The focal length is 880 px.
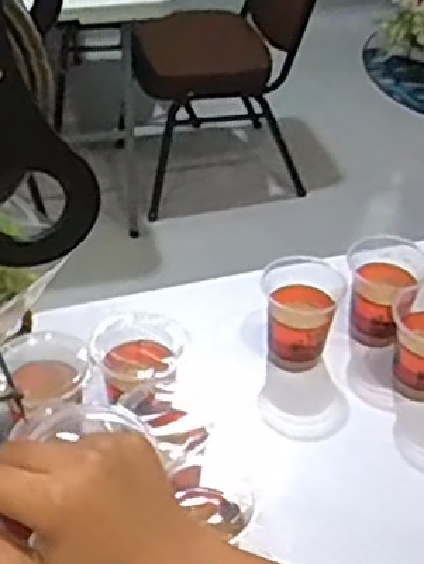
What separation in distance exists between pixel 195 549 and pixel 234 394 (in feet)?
1.707

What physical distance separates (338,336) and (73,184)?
667 millimetres

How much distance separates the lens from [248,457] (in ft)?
2.808

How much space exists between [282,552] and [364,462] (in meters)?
0.127

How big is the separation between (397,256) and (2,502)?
2.169 feet

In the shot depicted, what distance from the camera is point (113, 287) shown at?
89.13 inches

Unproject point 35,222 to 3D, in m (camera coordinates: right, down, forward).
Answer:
(-0.073, -0.024, 0.368)

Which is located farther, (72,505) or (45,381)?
(45,381)

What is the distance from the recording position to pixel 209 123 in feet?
8.315

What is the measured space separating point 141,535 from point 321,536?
1.501 feet

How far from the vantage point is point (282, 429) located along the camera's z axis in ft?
2.913

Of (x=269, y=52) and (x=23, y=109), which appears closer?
(x=23, y=109)

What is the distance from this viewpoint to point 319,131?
8.605 feet

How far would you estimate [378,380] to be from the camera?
931 mm

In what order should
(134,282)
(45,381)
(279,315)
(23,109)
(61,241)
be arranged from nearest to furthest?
(23,109)
(61,241)
(45,381)
(279,315)
(134,282)

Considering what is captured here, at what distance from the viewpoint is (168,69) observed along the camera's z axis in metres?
2.446

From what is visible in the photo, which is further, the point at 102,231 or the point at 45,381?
the point at 102,231

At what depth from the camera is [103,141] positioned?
8.229ft

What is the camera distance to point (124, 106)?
2482 millimetres

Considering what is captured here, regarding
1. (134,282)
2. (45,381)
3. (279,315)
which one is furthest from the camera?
(134,282)

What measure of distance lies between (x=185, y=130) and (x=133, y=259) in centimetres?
43.8

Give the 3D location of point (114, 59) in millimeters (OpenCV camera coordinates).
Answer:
(-260, -593, 2421)

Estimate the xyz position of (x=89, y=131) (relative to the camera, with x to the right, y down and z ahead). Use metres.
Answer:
(-0.362, -0.442, 2.648)
